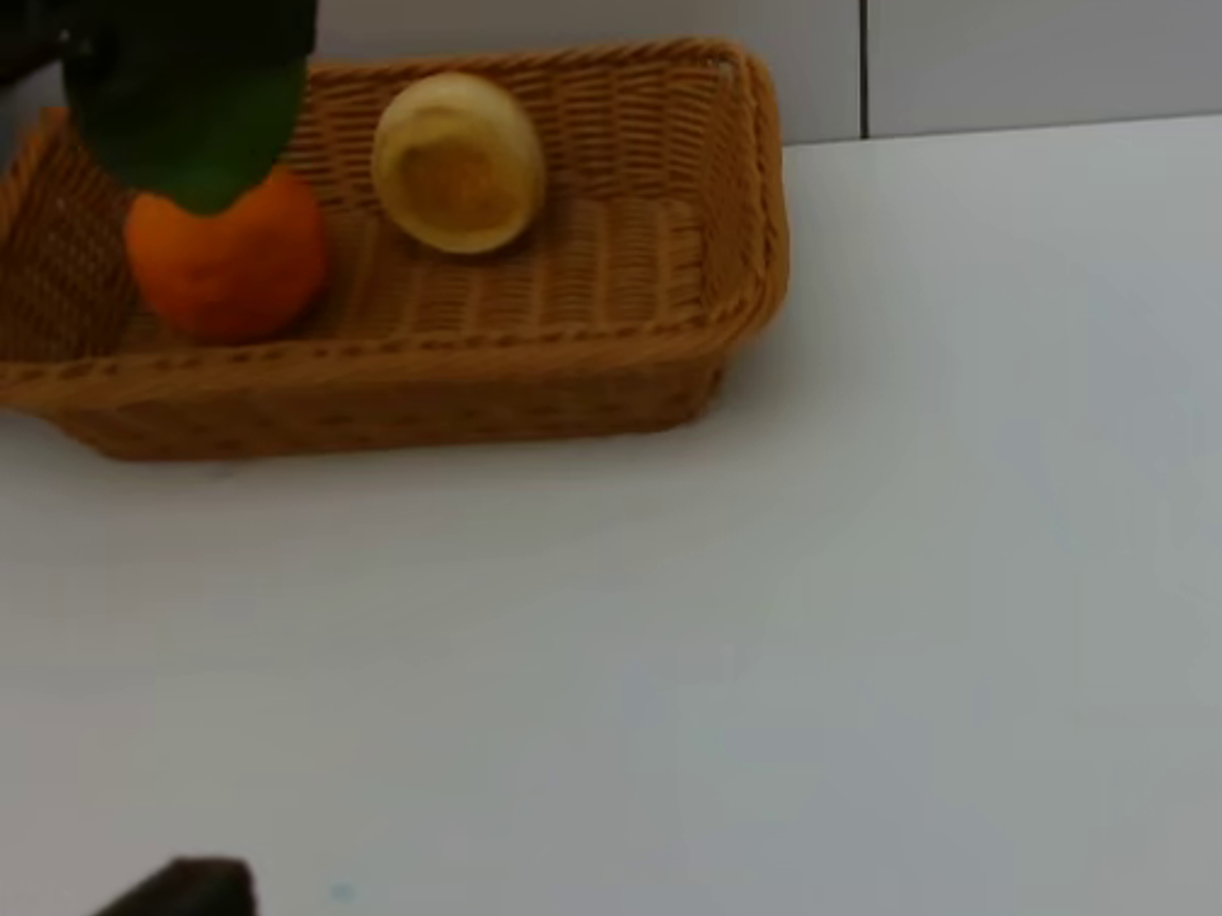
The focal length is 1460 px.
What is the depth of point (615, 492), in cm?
51.8
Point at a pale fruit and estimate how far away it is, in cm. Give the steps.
Location: (455, 146)
Endpoints: (459, 74), (459, 251)
Size in pixels = 251 - 74 = 177 px
Physical size: about 7.0 cm
Depth = focal length * physical size / size in pixels = 1460 * 7.0 / 177 = 57.7 cm
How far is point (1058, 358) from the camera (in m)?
0.553
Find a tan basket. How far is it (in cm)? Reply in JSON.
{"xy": [579, 365], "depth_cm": 47.9}
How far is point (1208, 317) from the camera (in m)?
0.564
